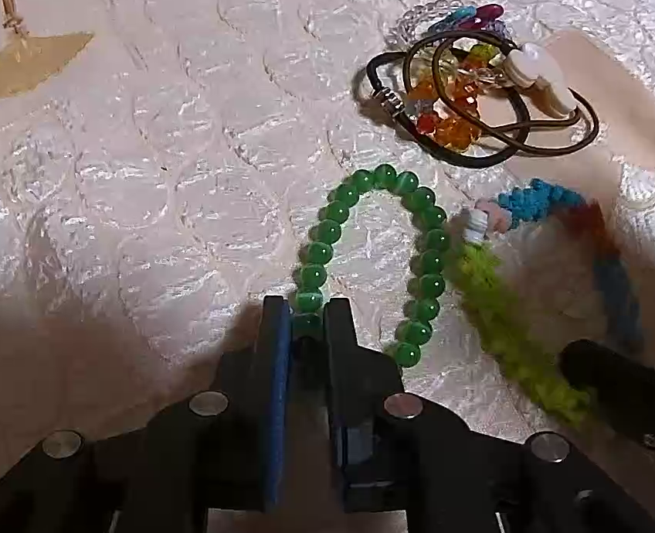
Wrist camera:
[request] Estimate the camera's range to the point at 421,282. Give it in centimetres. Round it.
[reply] 14 centimetres
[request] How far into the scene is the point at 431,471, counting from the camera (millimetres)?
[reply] 68 millimetres
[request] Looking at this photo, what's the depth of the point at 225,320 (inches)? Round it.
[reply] 5 inches
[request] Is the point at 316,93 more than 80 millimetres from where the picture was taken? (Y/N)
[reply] Y
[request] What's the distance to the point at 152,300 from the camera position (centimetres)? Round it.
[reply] 13 centimetres
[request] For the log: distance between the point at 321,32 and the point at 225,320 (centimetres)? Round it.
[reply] 13 centimetres
